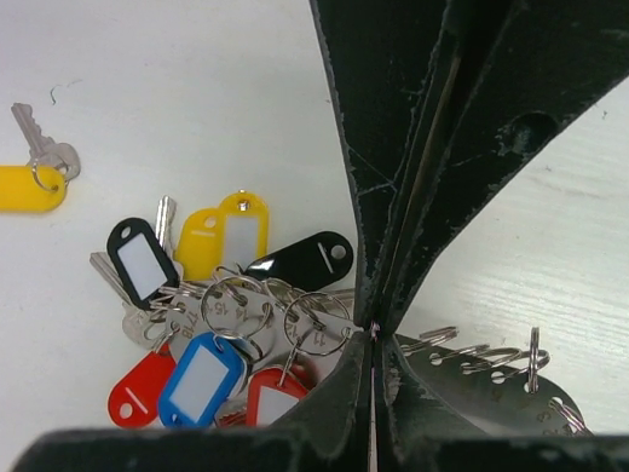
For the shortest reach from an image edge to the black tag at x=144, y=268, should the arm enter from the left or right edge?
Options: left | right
left
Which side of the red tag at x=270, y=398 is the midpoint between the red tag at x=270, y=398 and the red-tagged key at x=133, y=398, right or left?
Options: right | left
left
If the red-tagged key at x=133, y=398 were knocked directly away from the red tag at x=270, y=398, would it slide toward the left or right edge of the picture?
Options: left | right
left
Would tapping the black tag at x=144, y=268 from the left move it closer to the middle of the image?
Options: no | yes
yes
